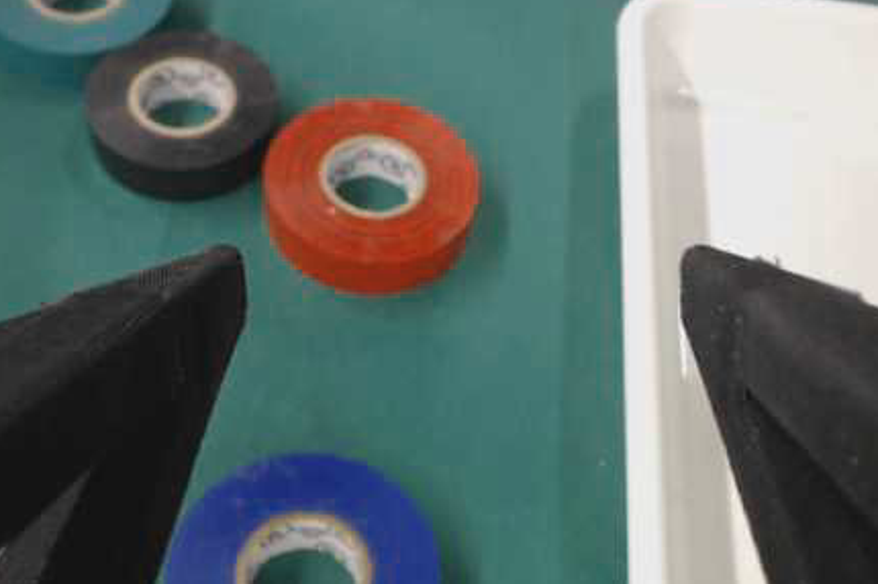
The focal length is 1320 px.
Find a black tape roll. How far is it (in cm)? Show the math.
Pixel: (160, 158)
Edges: (88, 115), (276, 115)
Size in the image = 276 - 88 = 188 px
Physical size ≈ 6.3 cm
Depth = focal length · physical size / size in the image = 1320 · 6.3 / 188 = 44.2 cm
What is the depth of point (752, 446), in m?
0.132
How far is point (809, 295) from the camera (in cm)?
12.5
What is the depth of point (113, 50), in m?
0.468
